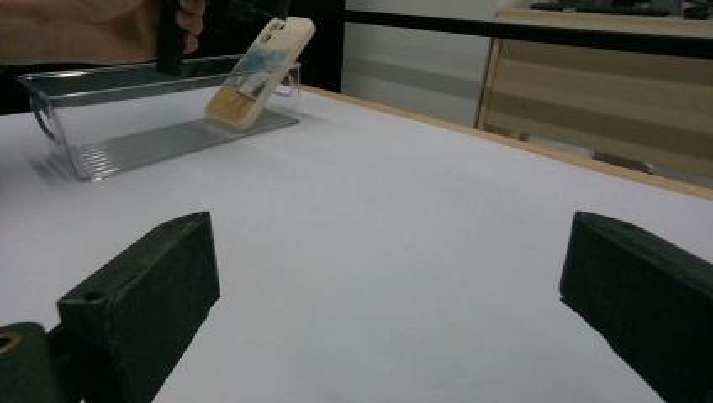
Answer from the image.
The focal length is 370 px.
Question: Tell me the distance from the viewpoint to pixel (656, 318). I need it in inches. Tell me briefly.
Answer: Looks like 2.6 inches.

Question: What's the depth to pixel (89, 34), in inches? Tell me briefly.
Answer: Its depth is about 12.2 inches.

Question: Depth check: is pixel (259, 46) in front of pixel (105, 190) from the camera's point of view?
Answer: nope

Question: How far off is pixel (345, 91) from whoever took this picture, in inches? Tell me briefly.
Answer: Looks like 73.7 inches.

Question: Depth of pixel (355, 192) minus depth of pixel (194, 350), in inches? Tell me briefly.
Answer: Approximately 5.7 inches.

